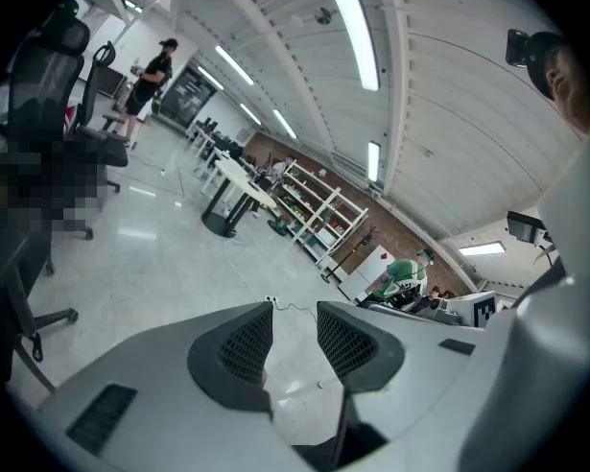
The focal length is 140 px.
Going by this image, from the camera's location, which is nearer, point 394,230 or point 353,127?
point 353,127

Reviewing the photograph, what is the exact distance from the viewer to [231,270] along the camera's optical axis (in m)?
1.468

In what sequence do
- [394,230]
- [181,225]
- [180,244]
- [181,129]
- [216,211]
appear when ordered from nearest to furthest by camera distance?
1. [180,244]
2. [181,225]
3. [216,211]
4. [394,230]
5. [181,129]

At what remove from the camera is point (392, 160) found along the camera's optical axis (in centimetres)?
211.8

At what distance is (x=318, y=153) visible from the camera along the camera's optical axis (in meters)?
4.983

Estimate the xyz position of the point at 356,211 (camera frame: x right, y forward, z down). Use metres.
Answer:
(1.720, 3.837, -0.683)

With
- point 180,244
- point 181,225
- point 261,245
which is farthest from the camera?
point 261,245

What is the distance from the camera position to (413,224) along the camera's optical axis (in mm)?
3010

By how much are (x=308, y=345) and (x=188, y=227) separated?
1.866 metres

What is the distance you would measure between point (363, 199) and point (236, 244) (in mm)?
3804

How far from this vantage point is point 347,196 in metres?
4.315

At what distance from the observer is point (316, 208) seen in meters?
4.602

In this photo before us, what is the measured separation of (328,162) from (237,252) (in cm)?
452.0

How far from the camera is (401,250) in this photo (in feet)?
11.195

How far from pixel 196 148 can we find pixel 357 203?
19.141 ft

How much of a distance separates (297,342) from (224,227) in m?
1.762

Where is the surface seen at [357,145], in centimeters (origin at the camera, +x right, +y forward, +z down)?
(144.6, 286.0, -209.3)

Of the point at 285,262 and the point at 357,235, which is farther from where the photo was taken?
the point at 357,235

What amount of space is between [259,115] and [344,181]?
444.3 centimetres

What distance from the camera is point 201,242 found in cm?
143.3

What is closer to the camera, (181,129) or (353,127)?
(353,127)

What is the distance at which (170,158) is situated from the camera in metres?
2.255

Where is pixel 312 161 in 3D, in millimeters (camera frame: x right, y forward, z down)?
(661, 5096, -2829)
